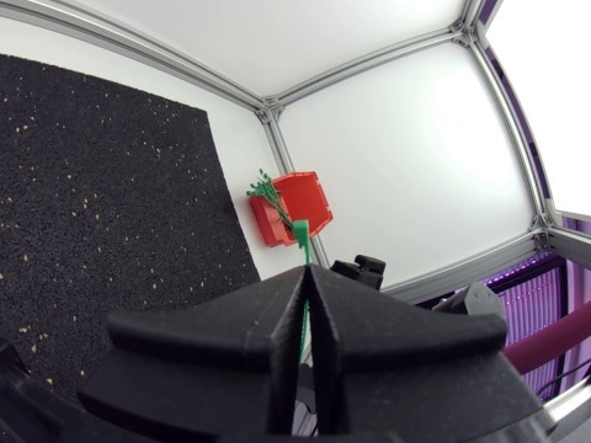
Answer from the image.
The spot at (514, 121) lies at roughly 24.8 inches from the camera.
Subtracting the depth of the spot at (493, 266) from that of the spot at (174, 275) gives -13.9 inches.
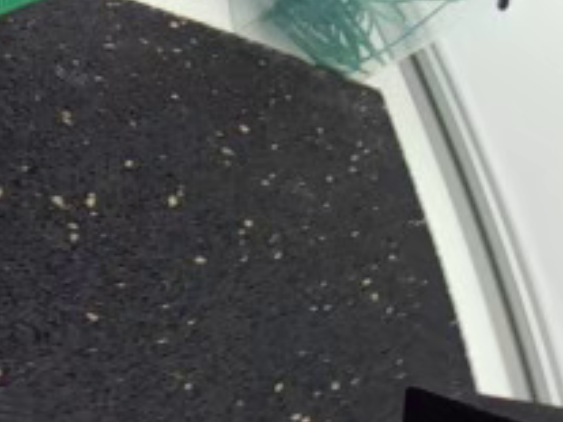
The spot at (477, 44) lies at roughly 25.3 inches from the camera.
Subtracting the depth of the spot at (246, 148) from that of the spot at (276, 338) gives -2.4 inches.
